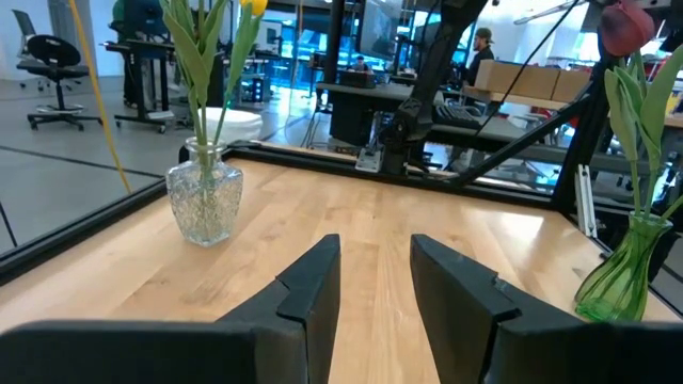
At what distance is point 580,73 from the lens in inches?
86.77

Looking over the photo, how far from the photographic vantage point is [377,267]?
17.27 inches

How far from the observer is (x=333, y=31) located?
1.238 m

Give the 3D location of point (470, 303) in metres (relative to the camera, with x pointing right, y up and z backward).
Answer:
(0.024, -0.021, -0.066)

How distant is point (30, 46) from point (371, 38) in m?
4.549

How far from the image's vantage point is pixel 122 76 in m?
5.173

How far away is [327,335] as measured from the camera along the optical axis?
0.079 metres

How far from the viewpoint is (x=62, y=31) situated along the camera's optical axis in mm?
4688

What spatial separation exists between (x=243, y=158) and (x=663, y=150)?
0.712 metres

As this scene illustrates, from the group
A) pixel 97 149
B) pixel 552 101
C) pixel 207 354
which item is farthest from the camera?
pixel 97 149

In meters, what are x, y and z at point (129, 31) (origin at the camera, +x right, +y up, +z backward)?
(-2.686, 2.052, -4.276)

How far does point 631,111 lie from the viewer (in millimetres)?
325

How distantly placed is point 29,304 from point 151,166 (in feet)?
11.183

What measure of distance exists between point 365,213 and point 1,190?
10.065 feet

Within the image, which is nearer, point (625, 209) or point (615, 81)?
point (615, 81)

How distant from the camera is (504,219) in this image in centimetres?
65.0

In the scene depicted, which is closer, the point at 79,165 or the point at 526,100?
the point at 526,100

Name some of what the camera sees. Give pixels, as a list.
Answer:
- clear vase (206, 197)
